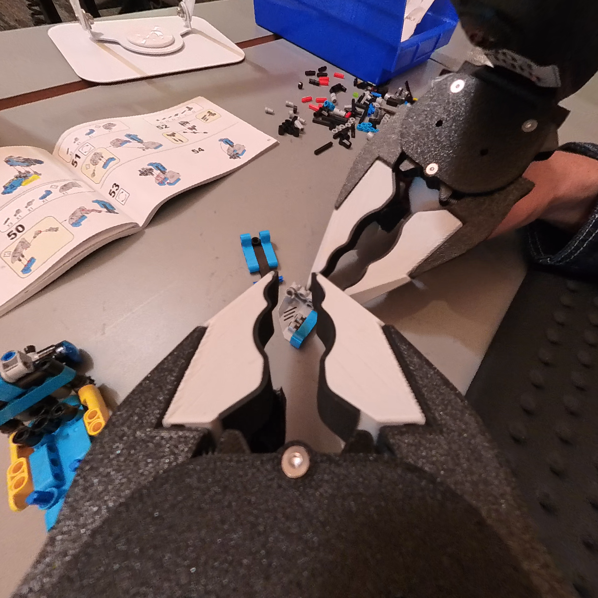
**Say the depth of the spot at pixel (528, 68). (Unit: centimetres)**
10.4

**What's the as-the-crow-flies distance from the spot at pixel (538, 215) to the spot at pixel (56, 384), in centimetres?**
31.9

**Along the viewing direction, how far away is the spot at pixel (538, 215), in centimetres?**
18.1

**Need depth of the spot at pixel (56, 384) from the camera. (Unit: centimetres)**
13.0

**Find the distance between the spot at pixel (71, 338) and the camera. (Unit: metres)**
0.165

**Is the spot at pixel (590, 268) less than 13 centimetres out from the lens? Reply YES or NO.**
NO.

